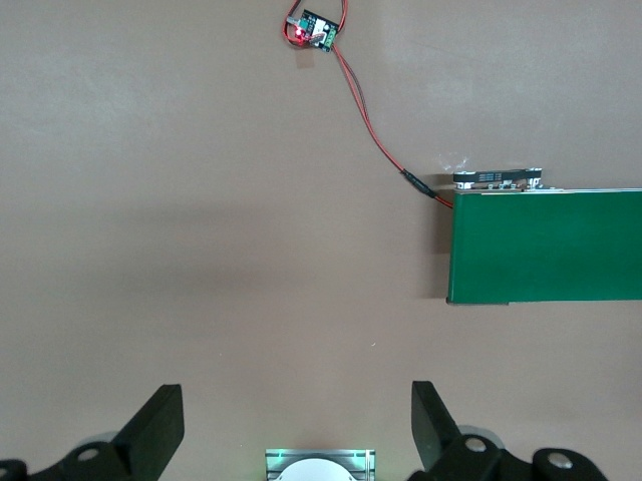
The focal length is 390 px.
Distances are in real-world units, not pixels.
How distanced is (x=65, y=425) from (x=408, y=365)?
612 mm

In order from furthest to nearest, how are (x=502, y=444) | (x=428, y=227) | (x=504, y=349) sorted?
(x=502, y=444) > (x=504, y=349) > (x=428, y=227)

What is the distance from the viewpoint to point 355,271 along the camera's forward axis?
0.592 m

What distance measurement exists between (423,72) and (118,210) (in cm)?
47.7

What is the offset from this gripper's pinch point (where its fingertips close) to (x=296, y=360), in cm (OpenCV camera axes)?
(-3.5, 12.7, 47.2)

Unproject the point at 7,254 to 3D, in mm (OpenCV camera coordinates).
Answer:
(-491, 14, 598)

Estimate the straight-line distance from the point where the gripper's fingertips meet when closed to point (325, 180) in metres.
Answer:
0.421

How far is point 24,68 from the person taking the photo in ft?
1.720

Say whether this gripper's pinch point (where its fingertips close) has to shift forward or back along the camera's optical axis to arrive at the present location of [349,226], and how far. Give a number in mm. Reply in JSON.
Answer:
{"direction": "forward", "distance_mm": 409}

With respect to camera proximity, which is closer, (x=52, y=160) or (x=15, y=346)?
(x=52, y=160)

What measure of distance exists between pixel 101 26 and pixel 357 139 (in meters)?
0.369

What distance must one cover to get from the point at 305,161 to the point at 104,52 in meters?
0.304

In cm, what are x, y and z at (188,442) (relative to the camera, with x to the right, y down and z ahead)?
(-24.2, 35.2, 68.7)

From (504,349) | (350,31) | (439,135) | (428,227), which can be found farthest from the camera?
(504,349)

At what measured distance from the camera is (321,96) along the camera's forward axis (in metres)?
0.524

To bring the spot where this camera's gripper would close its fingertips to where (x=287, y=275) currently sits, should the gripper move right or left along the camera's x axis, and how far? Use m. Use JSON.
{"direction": "left", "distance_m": 0.046}

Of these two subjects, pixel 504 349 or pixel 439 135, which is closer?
pixel 439 135

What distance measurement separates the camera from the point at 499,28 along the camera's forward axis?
49.6 cm

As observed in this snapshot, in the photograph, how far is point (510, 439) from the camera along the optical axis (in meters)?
0.668

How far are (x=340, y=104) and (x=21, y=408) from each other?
0.745m

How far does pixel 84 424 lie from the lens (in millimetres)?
683

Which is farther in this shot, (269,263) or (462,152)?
(269,263)

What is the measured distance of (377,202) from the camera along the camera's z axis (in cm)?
56.2

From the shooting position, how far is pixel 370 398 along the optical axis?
653 mm

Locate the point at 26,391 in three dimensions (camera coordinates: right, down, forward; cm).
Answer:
(-51.4, 25.3, 66.6)

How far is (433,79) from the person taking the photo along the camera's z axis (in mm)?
515

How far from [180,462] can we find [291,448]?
0.207 metres
